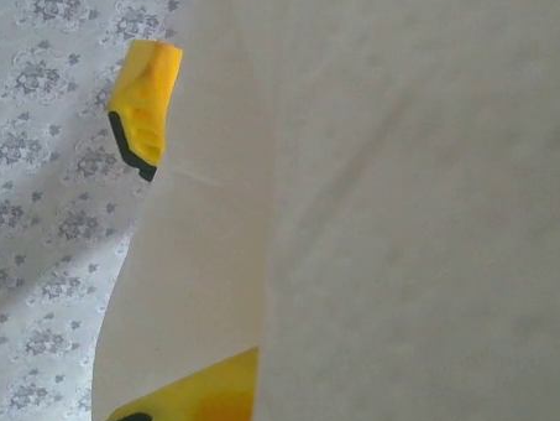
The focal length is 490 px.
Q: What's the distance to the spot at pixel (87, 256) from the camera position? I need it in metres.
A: Around 0.638 m.
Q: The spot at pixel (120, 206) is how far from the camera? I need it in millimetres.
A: 624 mm or so.
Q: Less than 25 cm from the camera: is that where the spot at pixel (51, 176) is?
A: no
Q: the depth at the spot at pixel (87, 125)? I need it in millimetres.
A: It's 582 mm away.
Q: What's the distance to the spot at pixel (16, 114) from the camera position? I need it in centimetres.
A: I'd say 56.2 cm.
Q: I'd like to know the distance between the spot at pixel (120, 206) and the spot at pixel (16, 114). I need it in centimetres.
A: The distance is about 15.9 cm.
